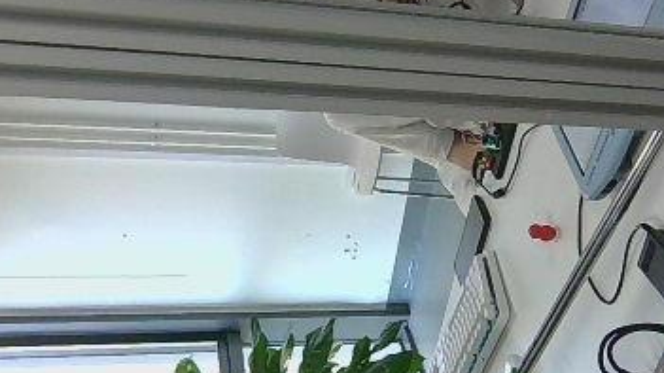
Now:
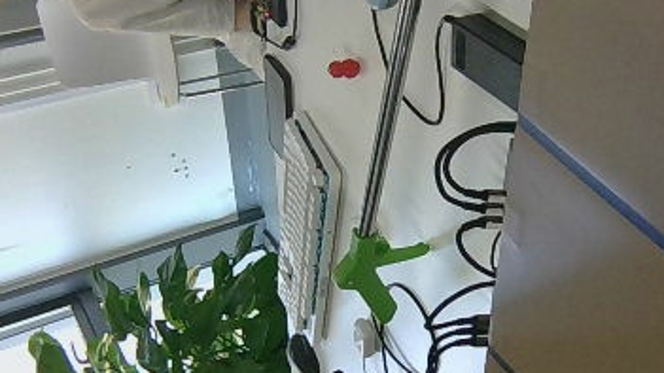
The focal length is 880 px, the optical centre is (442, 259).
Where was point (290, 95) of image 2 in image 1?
[485, 235]
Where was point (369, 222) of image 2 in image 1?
[528, 367]
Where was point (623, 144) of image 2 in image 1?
out of view
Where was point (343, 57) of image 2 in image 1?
[543, 222]
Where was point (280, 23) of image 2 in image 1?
[497, 176]
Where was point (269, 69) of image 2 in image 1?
[474, 207]
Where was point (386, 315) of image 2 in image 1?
out of view
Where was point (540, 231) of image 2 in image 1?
out of view
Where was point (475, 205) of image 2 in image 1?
out of view
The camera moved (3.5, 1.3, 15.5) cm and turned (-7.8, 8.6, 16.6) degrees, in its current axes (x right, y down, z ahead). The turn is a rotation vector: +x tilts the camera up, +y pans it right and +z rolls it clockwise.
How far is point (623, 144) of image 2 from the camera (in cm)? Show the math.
Same point in image 1: out of view, so can't triangulate
Depth ≈ 54.5 cm
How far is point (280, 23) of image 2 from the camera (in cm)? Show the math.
Same point in image 1: (497, 176)
Lens distortion: small
Corrected for the turn = (497, 176) rotated by (7.8, -8.6, -16.6) degrees = (322, 60)
Shift in x = 322 − 280 = 42 px
Pixels from centre = 322 − 442 = -120 px
Depth = (focal length × move right − pixels from centre × move ahead) / shift = (880 × 3.5 − (-120) × 15.5) / 42 = (3080 − (-1860)) / 42 = 4940 / 42 = 117.6 cm
